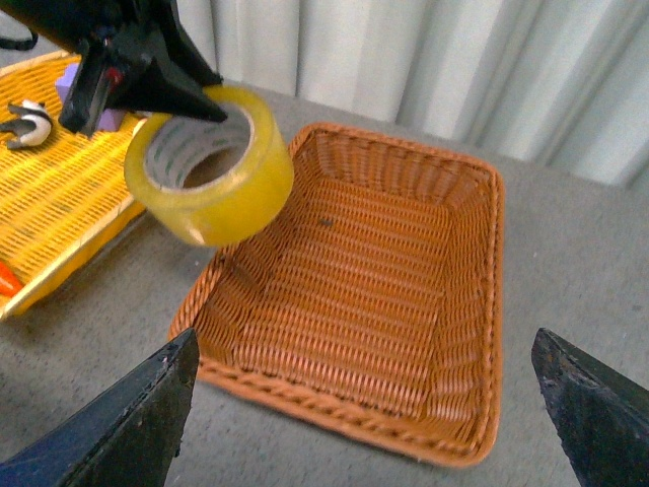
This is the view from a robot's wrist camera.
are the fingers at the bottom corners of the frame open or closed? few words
open, spread wide apart

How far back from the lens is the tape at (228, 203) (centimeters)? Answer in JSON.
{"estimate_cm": 25.9}

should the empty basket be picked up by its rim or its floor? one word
rim

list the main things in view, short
brown basket, yellow tape roll, yellow bin, black gripper, white curtain

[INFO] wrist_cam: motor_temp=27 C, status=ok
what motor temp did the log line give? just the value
27 C

